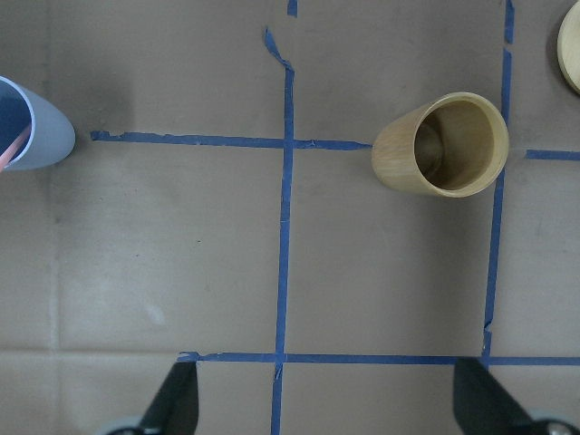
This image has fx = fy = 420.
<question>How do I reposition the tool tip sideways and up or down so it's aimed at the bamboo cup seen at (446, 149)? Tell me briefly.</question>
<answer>Just 0.151 metres to the right and 0.104 metres up.</answer>
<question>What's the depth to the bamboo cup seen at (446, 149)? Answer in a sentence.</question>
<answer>It's about 0.444 metres away.</answer>
